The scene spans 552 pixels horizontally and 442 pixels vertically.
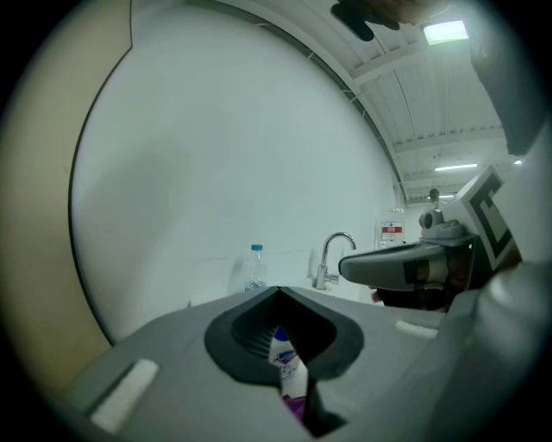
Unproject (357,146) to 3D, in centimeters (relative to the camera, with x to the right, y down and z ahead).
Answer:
(78.1, -73.0, 105.0)

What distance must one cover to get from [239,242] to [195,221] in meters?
0.144

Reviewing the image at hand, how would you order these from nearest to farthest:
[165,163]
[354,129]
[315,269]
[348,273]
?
[348,273]
[165,163]
[315,269]
[354,129]

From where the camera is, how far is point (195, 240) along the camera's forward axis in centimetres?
32.2

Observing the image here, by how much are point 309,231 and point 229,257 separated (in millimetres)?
360

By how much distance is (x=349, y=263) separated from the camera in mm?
119

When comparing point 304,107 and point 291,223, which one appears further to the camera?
point 304,107

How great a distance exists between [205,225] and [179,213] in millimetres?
78

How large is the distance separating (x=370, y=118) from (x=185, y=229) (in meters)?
2.567

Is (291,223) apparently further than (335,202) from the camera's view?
No

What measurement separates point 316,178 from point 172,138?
61.1 centimetres

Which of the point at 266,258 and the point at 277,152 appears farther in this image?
the point at 277,152

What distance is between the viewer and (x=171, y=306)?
0.264 metres

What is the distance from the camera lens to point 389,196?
1.823 metres

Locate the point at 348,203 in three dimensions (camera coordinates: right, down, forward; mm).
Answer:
(492, -123, 826)

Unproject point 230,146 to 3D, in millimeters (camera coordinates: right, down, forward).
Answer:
(-154, -248, 383)

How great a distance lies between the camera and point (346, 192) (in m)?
0.814

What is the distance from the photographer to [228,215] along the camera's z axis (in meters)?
0.379

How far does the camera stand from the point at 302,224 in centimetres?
55.6

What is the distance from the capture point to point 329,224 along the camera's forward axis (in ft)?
2.223

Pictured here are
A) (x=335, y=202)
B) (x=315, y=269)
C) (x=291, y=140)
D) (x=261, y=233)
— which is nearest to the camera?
(x=261, y=233)

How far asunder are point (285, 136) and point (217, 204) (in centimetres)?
42.4

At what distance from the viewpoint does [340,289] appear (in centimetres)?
53.1
